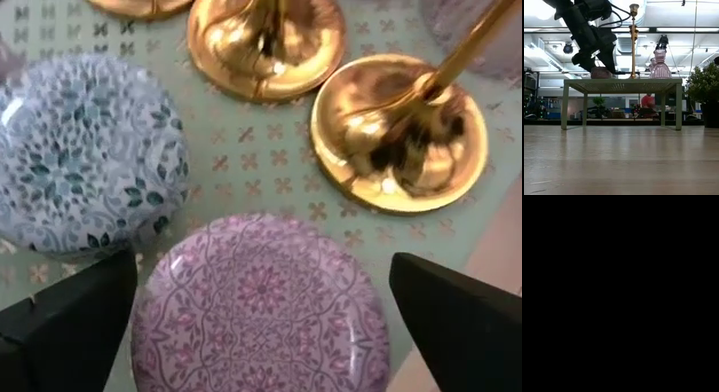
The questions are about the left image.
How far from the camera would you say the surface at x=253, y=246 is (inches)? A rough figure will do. About 4 in.
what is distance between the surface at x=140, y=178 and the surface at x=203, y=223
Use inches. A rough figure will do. About 2 in.
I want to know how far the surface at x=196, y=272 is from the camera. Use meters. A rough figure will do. About 0.09 m.
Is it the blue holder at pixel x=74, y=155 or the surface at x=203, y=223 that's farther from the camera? The surface at x=203, y=223.
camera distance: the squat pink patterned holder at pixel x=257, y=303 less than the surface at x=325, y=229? Yes.
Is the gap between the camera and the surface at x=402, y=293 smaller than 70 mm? No.
